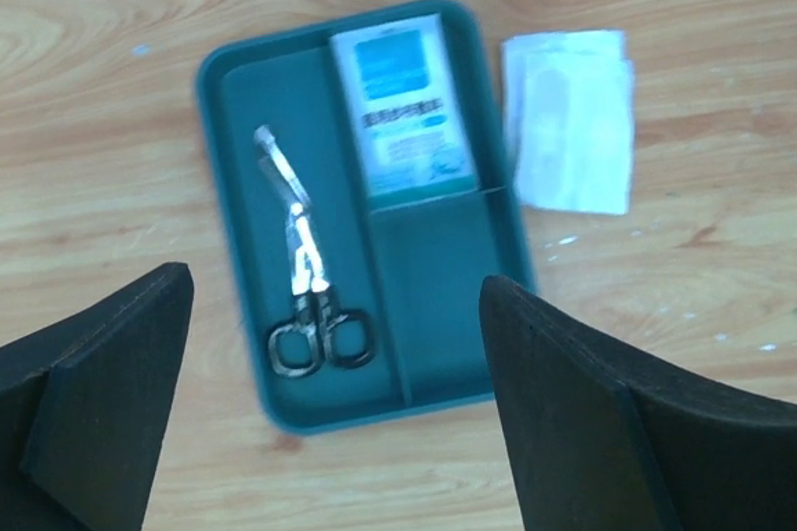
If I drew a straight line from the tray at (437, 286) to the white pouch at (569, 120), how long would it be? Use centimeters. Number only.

11.9

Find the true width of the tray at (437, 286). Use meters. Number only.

0.157

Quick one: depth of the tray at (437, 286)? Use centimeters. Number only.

34.1

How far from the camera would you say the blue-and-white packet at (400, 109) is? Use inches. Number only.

13.0

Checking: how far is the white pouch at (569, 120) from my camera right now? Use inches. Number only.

13.1

